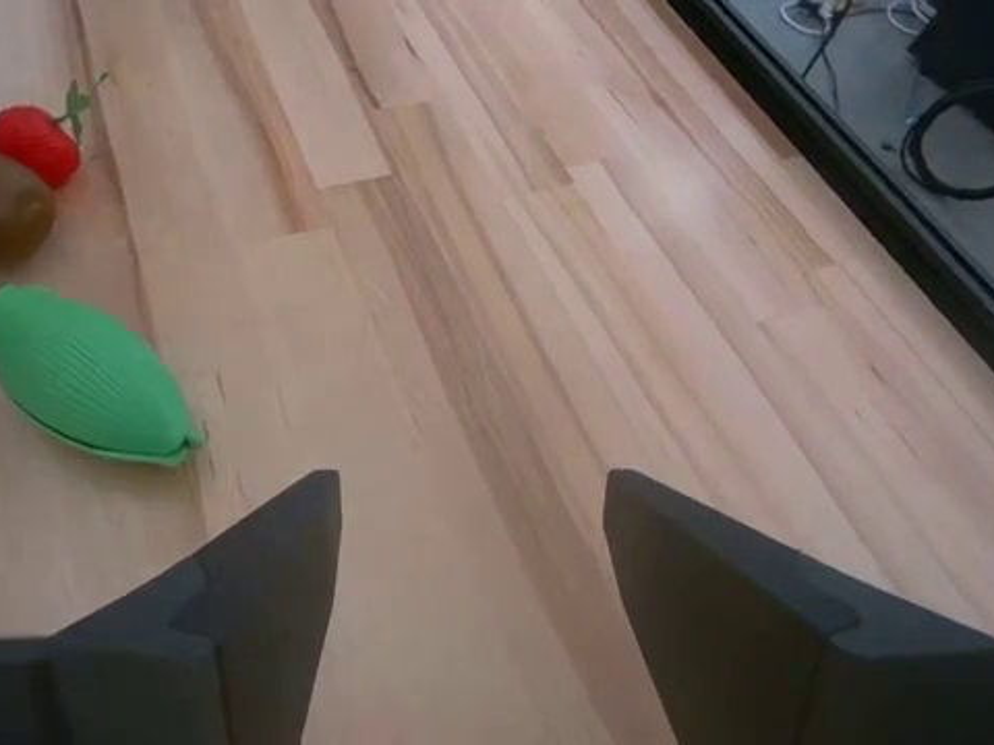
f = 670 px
How far ahead of the fingertips is the bumpy green pod, measured along the gripper's pointing direction in inches? Roughly is fine. Use a full sentence.
Along the gripper's pointing direction, the bumpy green pod lies ahead of the fingertips by 5in.
Which way is the bumpy green pod from the fingertips, left or right, and how far in inches? Roughly is fine. Use a full sentence.
The sideways correction needed to align the end effector with the bumpy green pod is 5in to the left.
